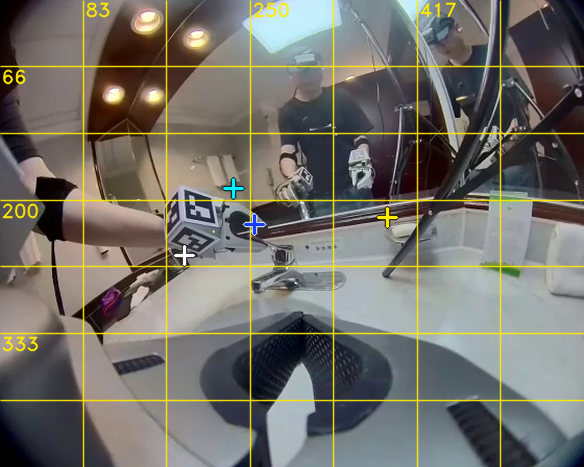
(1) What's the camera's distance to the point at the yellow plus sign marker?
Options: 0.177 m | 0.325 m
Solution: 0.325 m
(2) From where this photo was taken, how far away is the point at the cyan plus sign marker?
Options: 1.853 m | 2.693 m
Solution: 1.853 m
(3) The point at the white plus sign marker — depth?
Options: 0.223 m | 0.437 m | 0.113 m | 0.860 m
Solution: 0.860 m
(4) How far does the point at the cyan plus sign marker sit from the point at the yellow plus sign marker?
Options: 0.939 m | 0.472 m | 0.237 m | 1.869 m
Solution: 1.869 m
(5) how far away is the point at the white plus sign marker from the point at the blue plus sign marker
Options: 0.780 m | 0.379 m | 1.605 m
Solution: 0.780 m
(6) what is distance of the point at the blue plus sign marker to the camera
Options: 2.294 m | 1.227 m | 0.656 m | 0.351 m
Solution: 0.351 m
